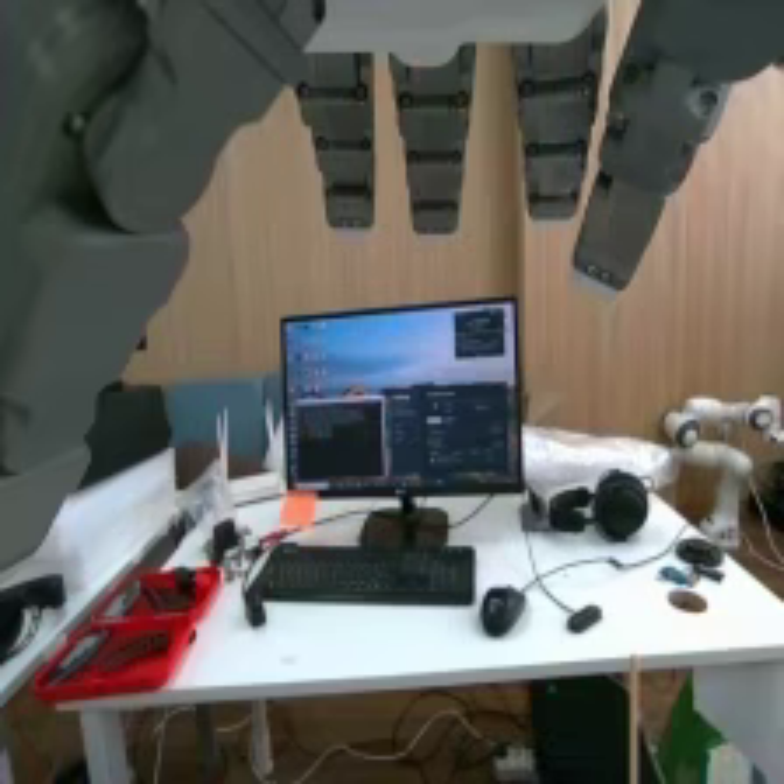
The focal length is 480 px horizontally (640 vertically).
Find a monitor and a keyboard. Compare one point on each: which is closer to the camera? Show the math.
Monitor: at (404, 404), depth ≈ 108.2 cm
Keyboard: at (292, 572), depth ≈ 98.2 cm
Compare the depths: 98.2 < 108.2
Closer to the camera: keyboard
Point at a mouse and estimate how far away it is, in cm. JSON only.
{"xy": [502, 607], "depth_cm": 79.3}
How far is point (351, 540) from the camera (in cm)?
110.4
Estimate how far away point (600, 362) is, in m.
2.567
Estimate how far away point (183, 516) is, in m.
1.353
